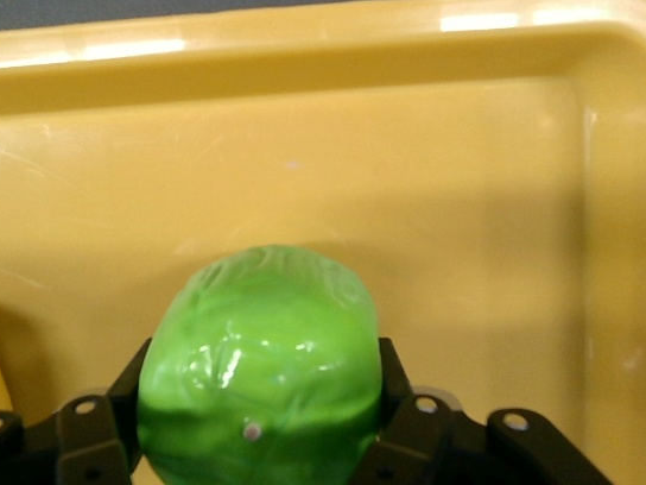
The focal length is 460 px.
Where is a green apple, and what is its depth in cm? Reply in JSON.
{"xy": [260, 380], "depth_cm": 10.7}
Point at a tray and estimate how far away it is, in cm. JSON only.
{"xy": [461, 146], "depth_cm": 17.5}
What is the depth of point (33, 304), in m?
0.181
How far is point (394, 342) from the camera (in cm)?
18.4
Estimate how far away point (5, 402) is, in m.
0.166
